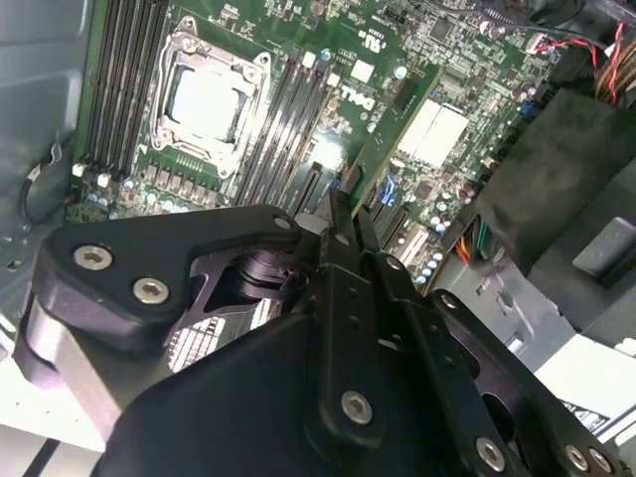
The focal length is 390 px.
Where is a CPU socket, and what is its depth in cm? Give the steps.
Pixel: (211, 93)
Edges: (183, 151), (227, 51)
Size in pixels = sqrt((227 - 183)**2 + (151 - 51)**2) = 109 px
Real size ~ 8.3 cm
Distance from the camera = focal length * real size / size in pixels = 390 * 8.3 / 109 = 29.7 cm
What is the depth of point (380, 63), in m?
0.277
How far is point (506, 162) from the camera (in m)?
0.277
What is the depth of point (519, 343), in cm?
23.8
